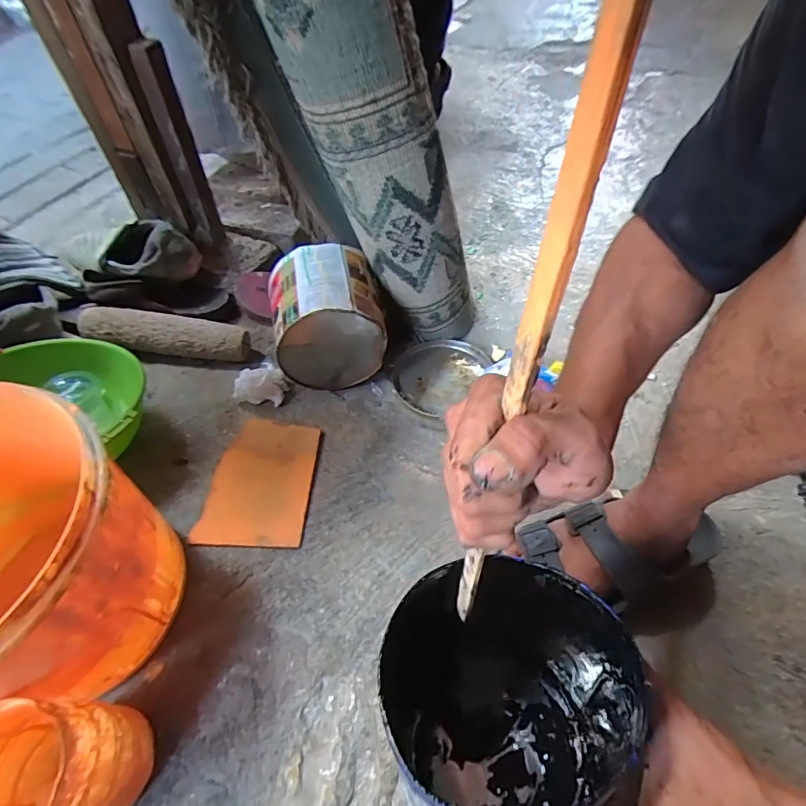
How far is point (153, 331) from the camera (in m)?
0.67
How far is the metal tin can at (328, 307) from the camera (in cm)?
67.5
